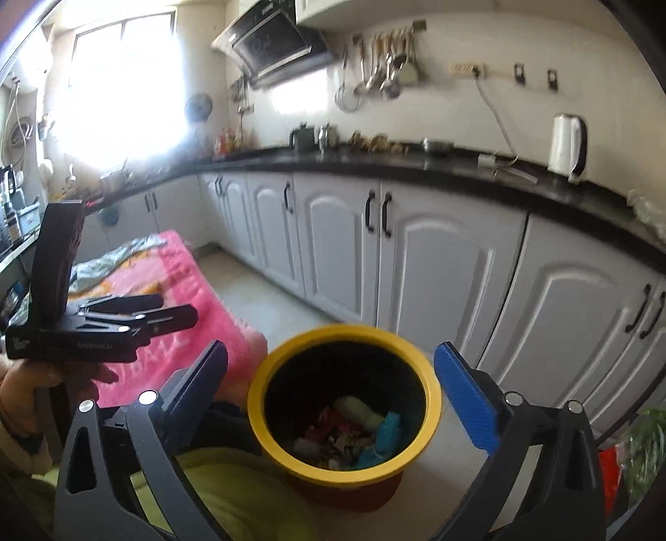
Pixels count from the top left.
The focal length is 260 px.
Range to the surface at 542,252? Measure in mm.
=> 403 mm
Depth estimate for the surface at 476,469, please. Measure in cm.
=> 49.8 cm
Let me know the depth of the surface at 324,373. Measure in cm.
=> 45.3 cm
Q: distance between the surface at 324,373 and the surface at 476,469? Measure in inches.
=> 23.7 in
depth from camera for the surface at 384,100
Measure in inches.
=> 40.8 in
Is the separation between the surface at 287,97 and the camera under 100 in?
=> yes
